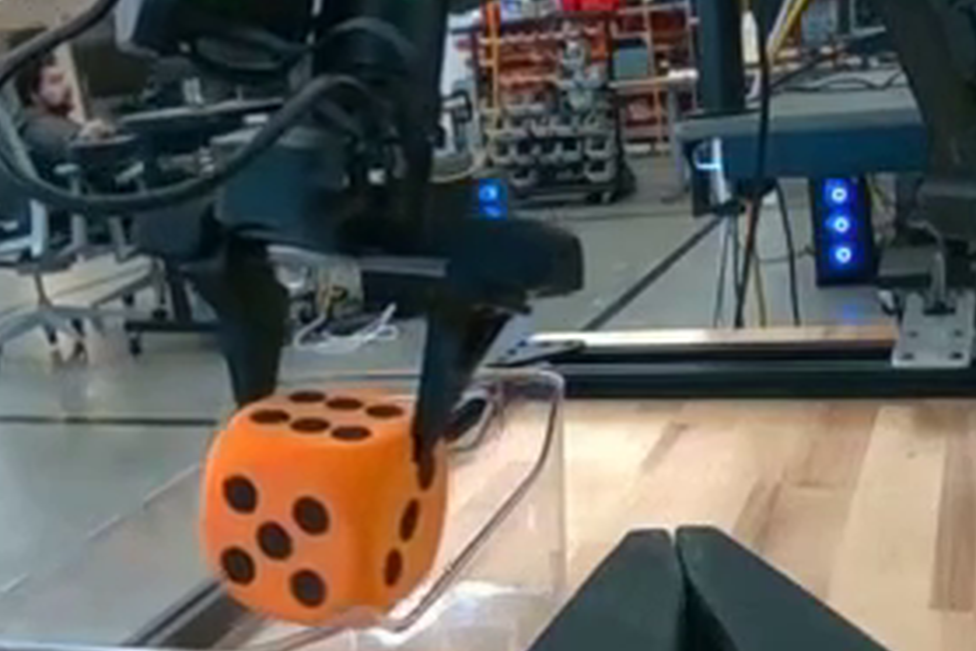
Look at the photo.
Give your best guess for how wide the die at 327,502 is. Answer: 10.1 centimeters
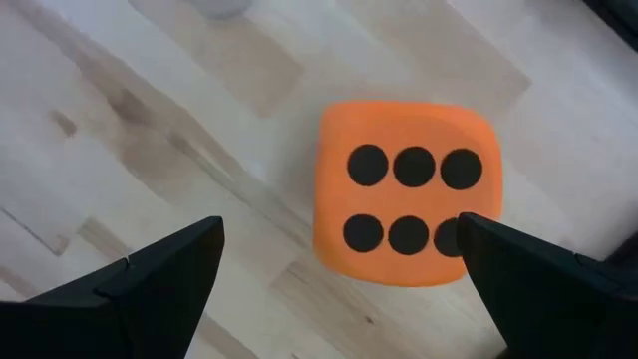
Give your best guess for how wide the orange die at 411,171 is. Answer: 7.6 centimeters
